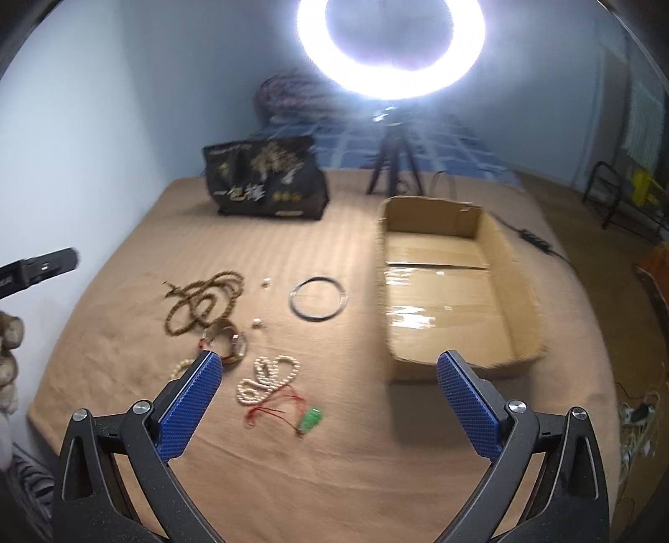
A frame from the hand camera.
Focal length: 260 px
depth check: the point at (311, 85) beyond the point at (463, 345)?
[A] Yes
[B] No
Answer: [A]
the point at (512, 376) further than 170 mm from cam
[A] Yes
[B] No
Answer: [A]
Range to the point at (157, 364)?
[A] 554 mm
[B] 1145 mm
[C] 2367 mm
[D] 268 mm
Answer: [D]
